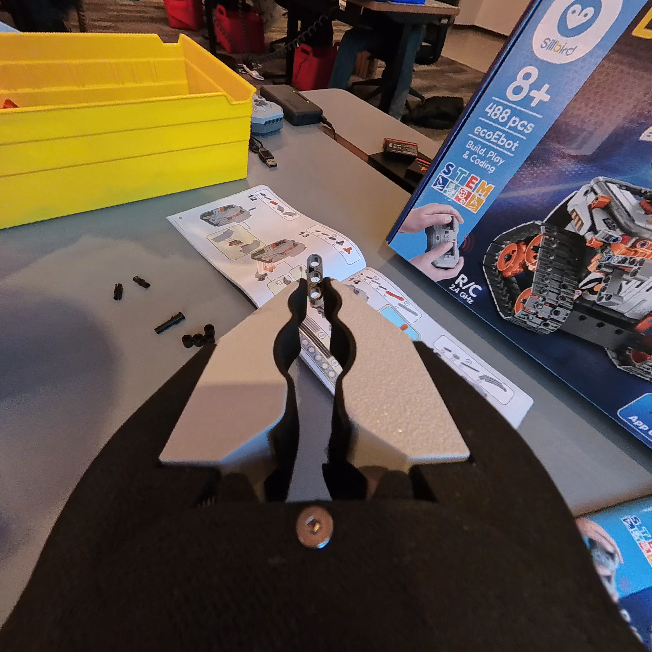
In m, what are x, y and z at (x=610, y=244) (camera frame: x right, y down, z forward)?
(0.190, -0.056, 0.210)

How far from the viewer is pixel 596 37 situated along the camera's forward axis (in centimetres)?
19.4

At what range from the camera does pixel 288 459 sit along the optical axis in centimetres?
20.4

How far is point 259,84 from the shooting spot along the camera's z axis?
2545 mm

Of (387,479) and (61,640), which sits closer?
(61,640)

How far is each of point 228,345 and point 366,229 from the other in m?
0.308

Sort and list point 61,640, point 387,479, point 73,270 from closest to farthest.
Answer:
1. point 61,640
2. point 387,479
3. point 73,270

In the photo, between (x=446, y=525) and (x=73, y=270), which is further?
(x=73, y=270)

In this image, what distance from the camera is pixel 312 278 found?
14.8cm

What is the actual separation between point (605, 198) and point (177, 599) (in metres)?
0.290

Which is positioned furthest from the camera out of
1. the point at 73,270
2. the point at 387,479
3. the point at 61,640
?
the point at 73,270

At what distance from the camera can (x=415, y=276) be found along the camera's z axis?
327mm

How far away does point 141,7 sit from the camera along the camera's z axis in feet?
11.439

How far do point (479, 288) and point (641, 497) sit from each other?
0.176 m

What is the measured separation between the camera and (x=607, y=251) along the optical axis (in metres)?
0.212

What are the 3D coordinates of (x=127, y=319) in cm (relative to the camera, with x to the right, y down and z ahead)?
(-16.0, -0.6, 24.8)

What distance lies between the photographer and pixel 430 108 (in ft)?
7.912

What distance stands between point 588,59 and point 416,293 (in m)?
0.200

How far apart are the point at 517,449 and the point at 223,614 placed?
6.0cm

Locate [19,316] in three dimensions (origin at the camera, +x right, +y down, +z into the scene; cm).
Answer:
(-23.7, -0.8, 23.7)

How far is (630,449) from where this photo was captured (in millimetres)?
244

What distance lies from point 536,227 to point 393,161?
0.311 meters
